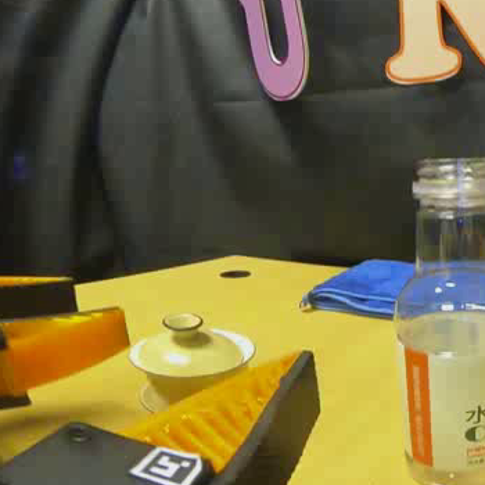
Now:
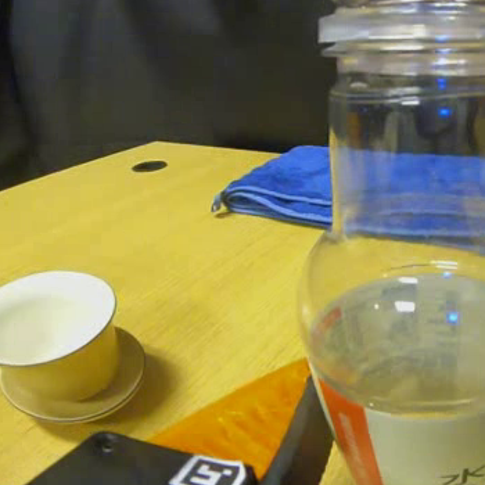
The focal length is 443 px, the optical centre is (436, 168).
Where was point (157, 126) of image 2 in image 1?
[237, 243]
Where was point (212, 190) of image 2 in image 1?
[298, 292]
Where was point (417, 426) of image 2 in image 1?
[449, 370]
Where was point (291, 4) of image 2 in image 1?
[355, 140]
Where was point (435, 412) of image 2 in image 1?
[456, 355]
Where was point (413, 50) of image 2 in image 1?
[451, 197]
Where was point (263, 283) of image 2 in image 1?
[346, 356]
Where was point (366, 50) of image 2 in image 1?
[432, 197]
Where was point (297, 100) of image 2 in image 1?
[364, 220]
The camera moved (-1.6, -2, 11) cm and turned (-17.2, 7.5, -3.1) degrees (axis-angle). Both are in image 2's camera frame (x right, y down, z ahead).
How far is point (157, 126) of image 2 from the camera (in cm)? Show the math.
Same point in image 1: (237, 243)
Lens distortion: too large to triangulate
Depth ~ 72.1 cm
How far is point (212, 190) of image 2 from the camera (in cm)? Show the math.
Same point in image 1: (298, 292)
Lens distortion: too large to triangulate
Depth ~ 50.7 cm
